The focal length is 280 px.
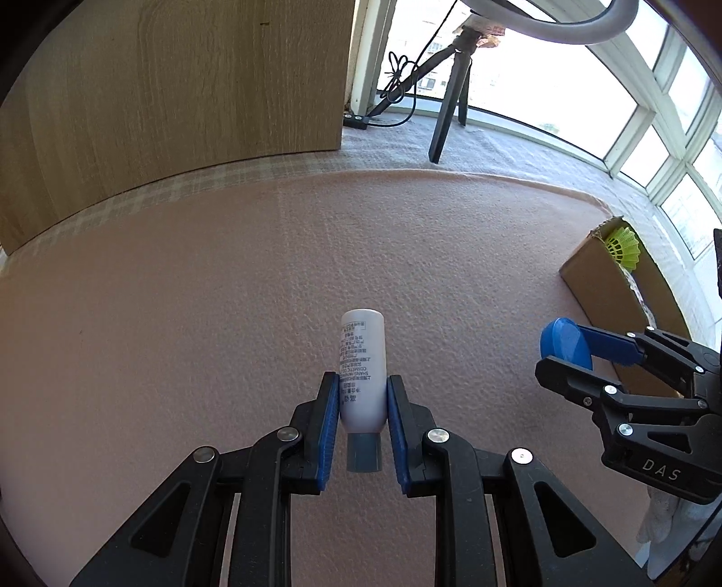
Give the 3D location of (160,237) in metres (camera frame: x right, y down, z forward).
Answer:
(-0.173, -0.061, 0.187)

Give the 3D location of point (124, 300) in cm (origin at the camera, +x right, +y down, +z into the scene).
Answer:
(-18.2, -0.6, 15.5)

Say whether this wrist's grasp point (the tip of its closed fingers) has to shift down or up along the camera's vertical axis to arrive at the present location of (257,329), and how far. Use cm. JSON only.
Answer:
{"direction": "up", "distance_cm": 2.2}

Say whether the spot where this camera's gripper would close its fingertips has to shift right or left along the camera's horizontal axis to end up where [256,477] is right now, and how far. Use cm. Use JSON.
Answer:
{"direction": "left", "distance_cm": 2.6}

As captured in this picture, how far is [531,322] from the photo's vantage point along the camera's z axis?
0.659 feet

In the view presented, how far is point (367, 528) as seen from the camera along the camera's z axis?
118 mm

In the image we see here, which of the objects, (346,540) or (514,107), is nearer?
(346,540)

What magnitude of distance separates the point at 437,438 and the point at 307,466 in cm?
3.8

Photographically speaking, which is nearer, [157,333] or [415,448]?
[415,448]

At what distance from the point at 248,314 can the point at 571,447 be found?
0.261 metres

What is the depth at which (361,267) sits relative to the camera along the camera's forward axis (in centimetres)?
19.9

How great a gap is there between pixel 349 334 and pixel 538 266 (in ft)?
0.731

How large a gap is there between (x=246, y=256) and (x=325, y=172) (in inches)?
4.76

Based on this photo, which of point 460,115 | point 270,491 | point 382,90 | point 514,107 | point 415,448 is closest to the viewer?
point 270,491

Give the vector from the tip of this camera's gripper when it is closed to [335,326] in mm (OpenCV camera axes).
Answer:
(-17, -24, 43)

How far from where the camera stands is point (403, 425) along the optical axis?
0.082 m

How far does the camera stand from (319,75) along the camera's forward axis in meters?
0.200

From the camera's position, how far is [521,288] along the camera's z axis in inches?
8.52

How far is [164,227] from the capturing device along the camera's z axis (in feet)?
0.631

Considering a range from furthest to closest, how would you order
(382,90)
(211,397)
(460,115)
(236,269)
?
1. (460,115)
2. (382,90)
3. (236,269)
4. (211,397)

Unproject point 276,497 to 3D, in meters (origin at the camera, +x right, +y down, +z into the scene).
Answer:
(-0.020, 0.043, 0.050)

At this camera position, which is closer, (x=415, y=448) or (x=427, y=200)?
(x=415, y=448)

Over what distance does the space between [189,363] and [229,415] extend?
42 millimetres

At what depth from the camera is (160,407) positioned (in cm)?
12.9

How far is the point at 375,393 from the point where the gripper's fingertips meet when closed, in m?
0.025

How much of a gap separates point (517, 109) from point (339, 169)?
0.492m

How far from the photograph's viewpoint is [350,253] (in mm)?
204
